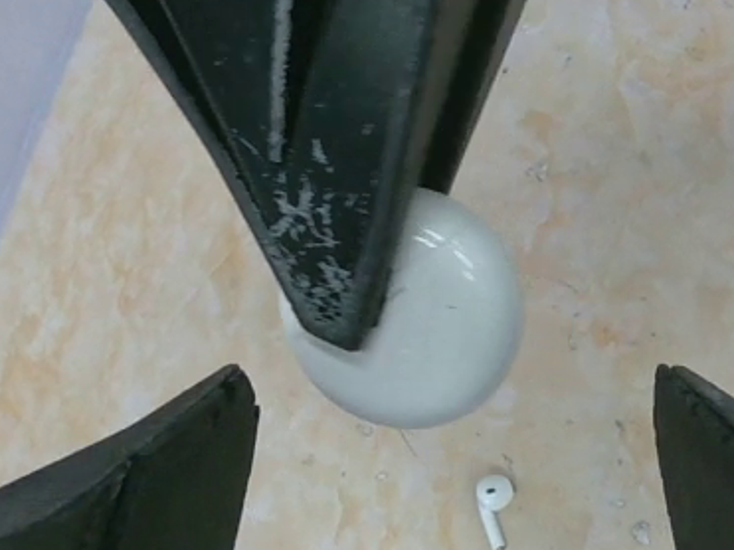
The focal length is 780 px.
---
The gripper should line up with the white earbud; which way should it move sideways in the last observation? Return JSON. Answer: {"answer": "right"}
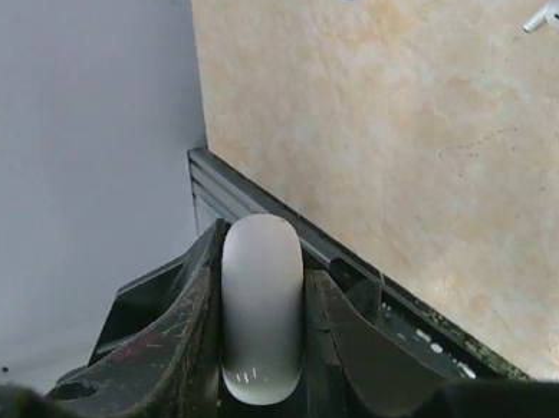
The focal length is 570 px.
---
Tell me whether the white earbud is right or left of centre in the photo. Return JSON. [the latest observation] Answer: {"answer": "right"}
